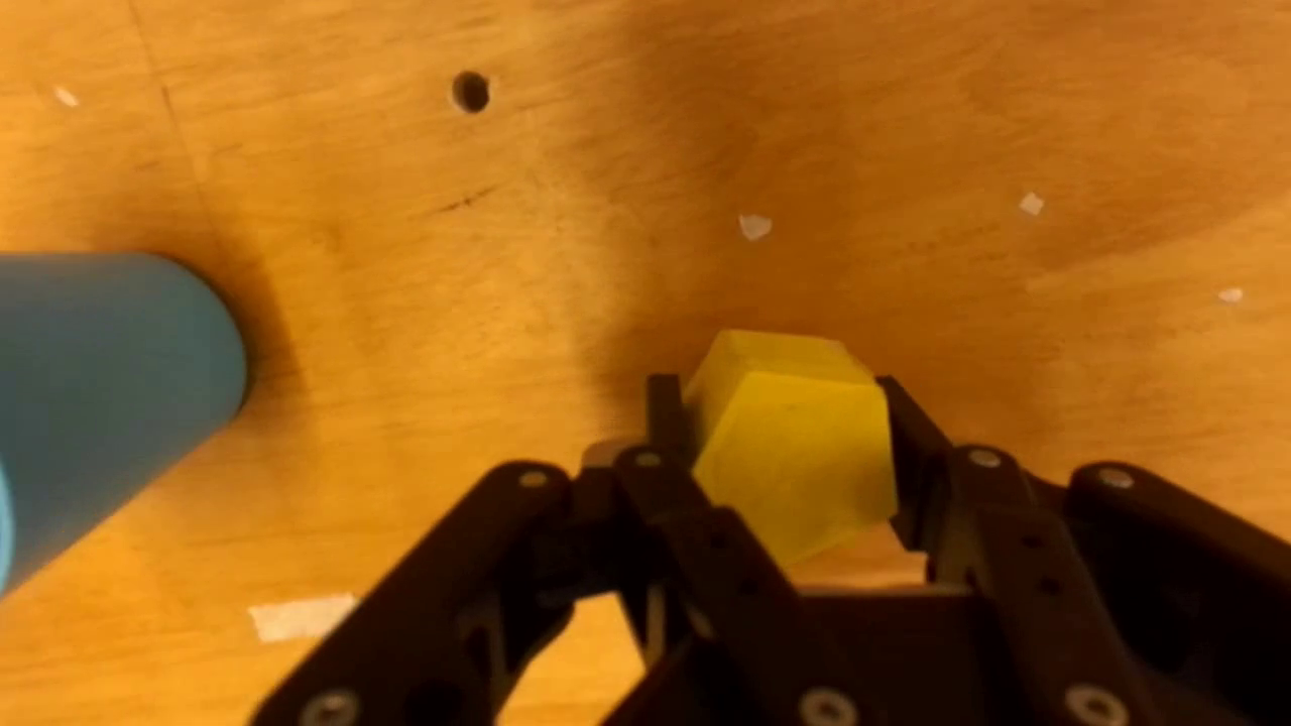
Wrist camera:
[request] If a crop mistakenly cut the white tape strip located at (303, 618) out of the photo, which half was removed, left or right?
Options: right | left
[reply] left
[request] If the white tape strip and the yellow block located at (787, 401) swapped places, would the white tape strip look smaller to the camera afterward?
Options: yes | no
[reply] no
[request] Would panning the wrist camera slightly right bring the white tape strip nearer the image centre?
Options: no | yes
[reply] no
